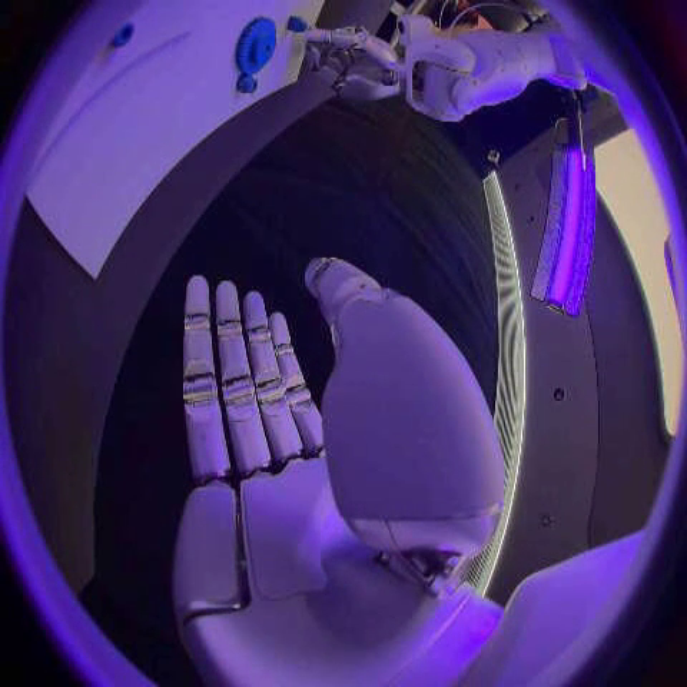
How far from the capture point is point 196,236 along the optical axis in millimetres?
244
